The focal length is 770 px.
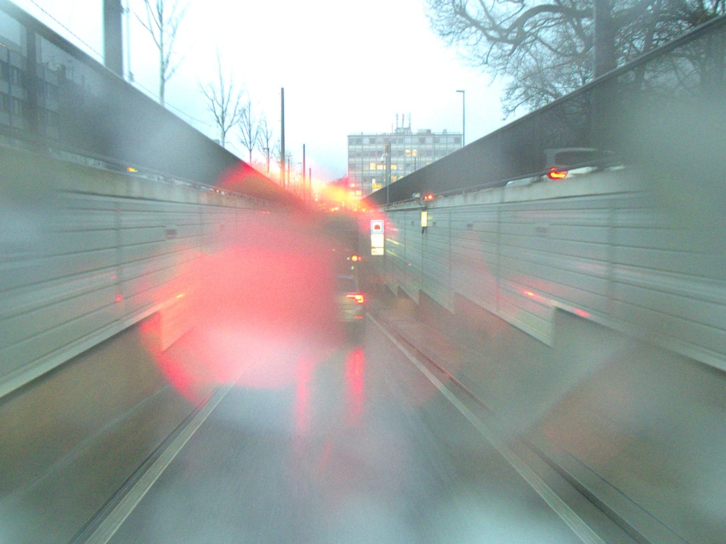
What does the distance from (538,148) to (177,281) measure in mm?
5438

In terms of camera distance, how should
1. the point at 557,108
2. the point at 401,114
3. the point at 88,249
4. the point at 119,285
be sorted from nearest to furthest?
the point at 88,249 < the point at 119,285 < the point at 557,108 < the point at 401,114

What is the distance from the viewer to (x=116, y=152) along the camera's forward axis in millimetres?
7986

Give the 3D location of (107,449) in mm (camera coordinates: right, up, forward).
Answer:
(-2146, -1426, 6445)

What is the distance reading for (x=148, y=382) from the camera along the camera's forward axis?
829cm

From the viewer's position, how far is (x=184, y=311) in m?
10.6

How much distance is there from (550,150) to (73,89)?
6480mm

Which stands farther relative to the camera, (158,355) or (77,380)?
(158,355)

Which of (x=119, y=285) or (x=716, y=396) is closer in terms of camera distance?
(x=716, y=396)

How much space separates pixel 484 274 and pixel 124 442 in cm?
905

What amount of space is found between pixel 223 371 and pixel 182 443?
14.1ft

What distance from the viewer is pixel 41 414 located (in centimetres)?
527

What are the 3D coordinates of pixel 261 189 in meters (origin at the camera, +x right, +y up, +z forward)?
(-3.46, 2.66, 26.16)

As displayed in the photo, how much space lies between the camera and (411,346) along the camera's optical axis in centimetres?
3711

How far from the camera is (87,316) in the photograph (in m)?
6.22

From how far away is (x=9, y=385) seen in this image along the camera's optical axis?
182 inches

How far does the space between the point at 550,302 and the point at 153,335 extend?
4.98 metres

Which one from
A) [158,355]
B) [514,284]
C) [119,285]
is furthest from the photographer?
[514,284]

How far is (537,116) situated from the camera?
445 inches

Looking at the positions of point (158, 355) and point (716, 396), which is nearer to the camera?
point (716, 396)

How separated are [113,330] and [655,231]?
4.94 m

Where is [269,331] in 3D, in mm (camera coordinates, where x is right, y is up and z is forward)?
(-2122, -1290, 17499)

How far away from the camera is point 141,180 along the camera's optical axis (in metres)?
8.32
